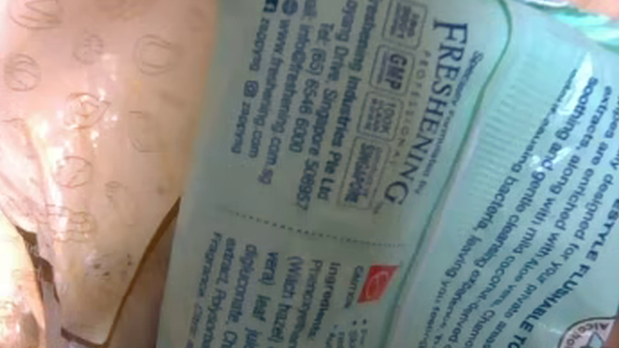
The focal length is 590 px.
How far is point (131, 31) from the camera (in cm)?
8.1
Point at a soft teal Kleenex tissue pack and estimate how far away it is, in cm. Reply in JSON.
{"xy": [445, 121], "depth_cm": 7.3}
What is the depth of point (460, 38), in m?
0.07
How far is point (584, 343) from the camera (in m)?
0.08
